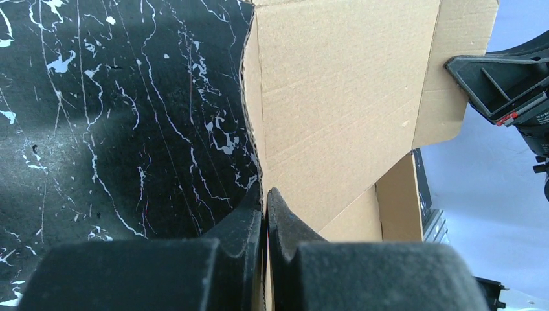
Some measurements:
Give the distance from the end effector fingertips to the box @ (353, 97). Tell me briefly.
From the fingertips, the distance to the box @ (353, 97) comes to 10.4cm.
